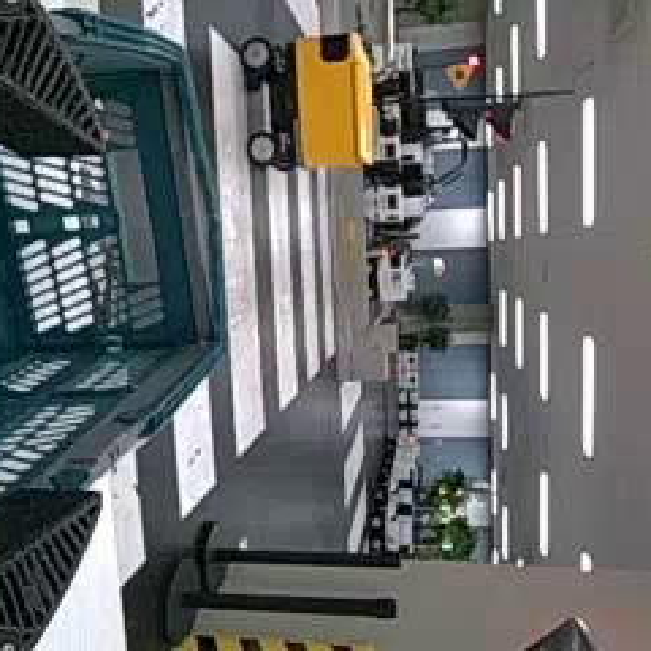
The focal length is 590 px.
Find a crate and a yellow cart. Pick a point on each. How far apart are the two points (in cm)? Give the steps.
Crate: pixel (28, 307), depth ≈ 41.3 cm
Yellow cart: pixel (313, 71), depth ≈ 333.3 cm
Offset in the image plane ≈ 142.6 cm
Depth offset = 333.3 - 41.3 = 292.0 cm
Distance = √(offset in the image plane² + depth offset²) = √(142.6² + 292.0²) = 325.0 cm
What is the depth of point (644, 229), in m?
4.457
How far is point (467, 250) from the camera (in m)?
13.334
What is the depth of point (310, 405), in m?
5.032
